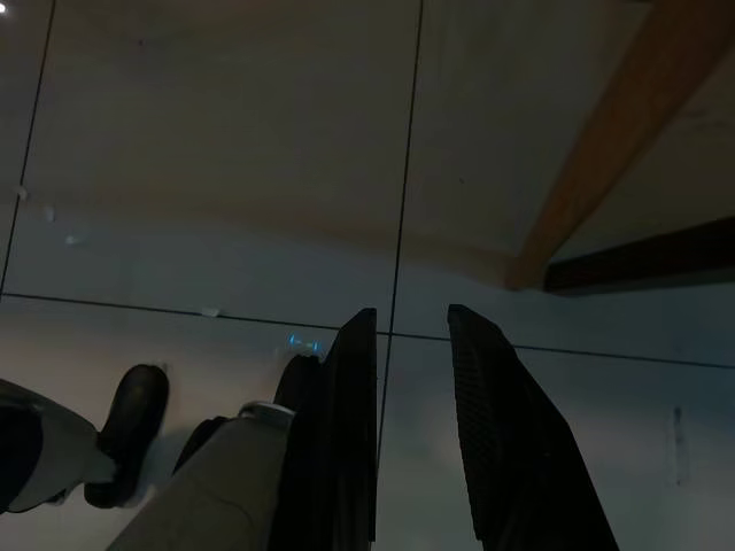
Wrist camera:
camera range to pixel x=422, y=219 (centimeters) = 69.8
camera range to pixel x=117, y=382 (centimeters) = 64.9
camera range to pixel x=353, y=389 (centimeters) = 7.4
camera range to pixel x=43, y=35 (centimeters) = 76.2
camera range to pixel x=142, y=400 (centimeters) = 63.7
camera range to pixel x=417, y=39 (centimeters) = 75.4
